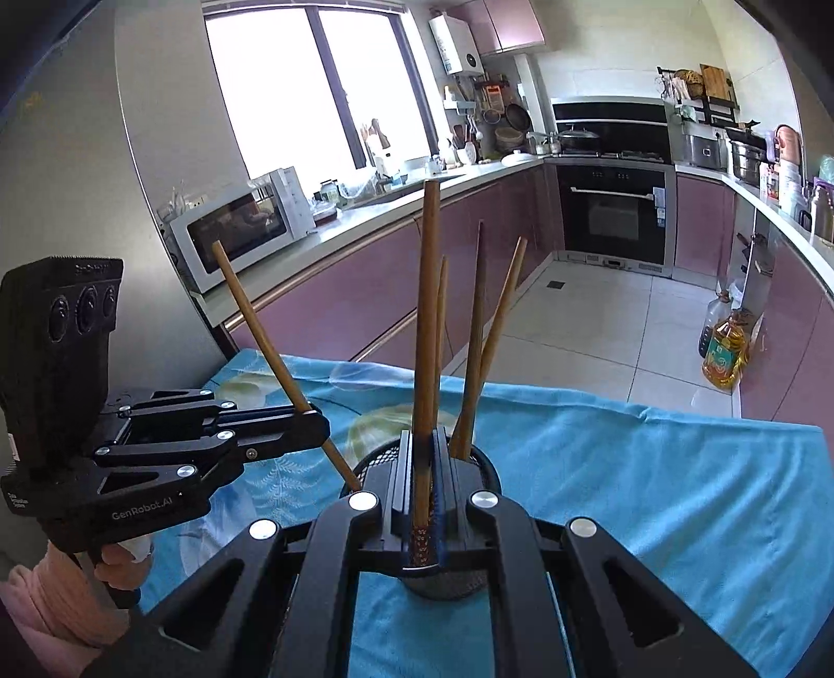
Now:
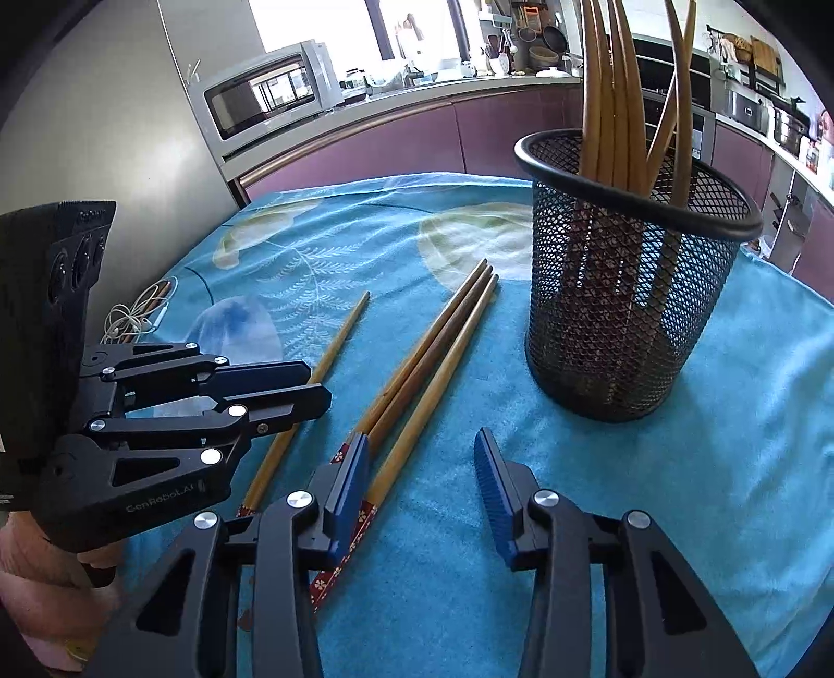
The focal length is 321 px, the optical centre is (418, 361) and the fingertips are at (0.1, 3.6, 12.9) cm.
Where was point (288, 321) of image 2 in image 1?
[263, 508]
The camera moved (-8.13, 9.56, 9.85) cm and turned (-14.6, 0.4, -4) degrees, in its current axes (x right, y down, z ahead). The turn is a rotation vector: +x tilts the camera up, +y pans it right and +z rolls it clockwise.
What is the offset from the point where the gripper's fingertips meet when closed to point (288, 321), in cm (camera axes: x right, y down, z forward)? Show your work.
Same point in image 1: (263, 508)
Lens distortion: too large to triangulate
Depth by eye ≈ 20.9 cm
Right of the camera ≈ -9.1 cm
Down from the camera ≈ -2.8 cm
Offset = (right, down, depth) − fingertips = (-9.1, -2.8, 20.9) − (0.1, 3.6, 12.9) = (-9.2, -6.4, 8.0) cm
Is that point where the fingertips would close? no
